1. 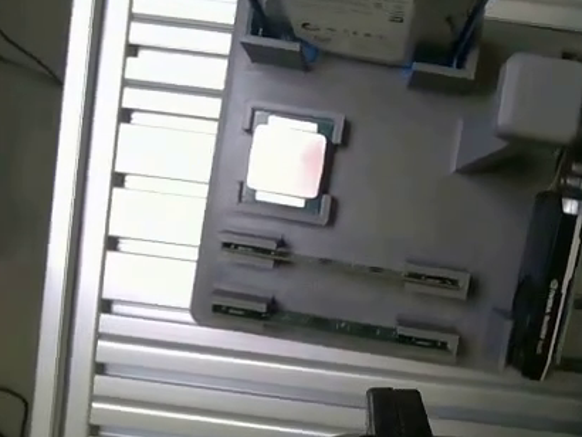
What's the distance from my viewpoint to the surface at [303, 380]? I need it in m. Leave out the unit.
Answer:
0.345
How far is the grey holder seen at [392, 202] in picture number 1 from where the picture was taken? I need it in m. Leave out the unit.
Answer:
0.331
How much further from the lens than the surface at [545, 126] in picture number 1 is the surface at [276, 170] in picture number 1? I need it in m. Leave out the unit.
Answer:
0.137
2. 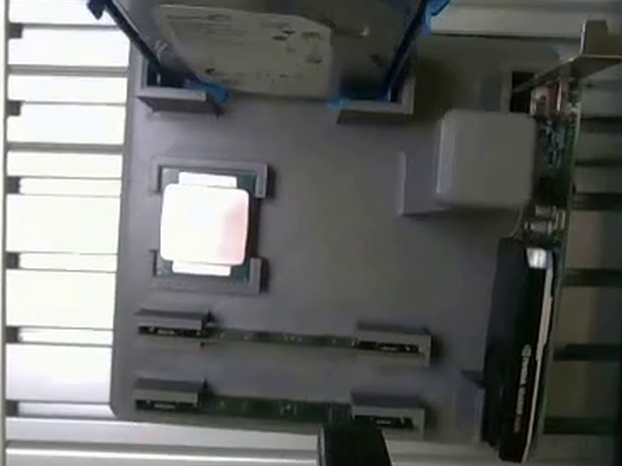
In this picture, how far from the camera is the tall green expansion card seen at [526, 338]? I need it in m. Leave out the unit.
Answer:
0.266
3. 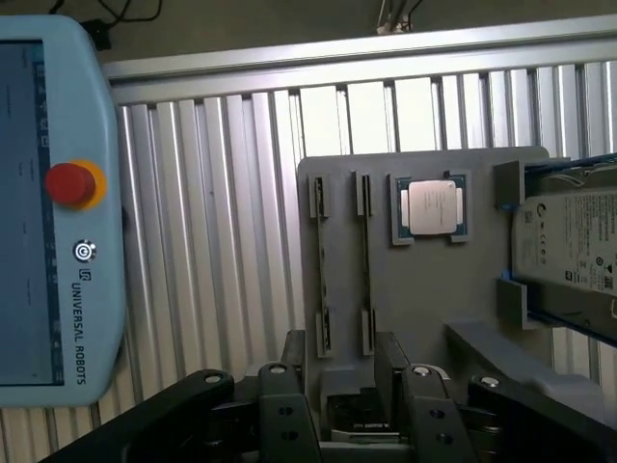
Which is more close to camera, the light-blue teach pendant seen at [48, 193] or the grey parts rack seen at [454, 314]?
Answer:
light-blue teach pendant
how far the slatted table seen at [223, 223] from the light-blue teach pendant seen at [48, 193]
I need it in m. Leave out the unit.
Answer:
0.127
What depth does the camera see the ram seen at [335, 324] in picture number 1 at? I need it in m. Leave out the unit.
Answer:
0.335
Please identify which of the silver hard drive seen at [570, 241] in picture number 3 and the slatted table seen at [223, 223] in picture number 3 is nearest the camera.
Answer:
silver hard drive
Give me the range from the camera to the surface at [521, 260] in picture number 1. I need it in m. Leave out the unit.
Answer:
0.298
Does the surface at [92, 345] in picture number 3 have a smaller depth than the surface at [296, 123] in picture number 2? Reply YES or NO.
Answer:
YES
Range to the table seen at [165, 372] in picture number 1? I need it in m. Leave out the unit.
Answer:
0.362
